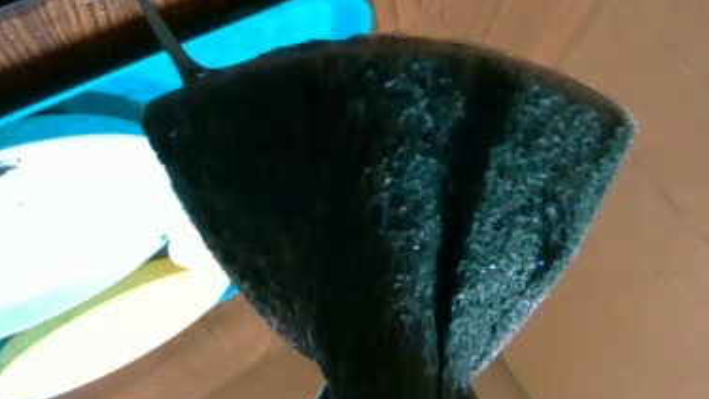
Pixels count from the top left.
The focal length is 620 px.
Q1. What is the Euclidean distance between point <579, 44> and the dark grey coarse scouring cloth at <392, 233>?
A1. 61.1 cm

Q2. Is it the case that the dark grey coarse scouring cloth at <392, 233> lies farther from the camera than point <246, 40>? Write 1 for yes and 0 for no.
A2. 0

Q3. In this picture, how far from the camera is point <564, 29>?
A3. 56.9 cm

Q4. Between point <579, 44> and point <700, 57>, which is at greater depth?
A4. point <579, 44>

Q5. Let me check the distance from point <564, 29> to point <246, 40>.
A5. 38.8 cm

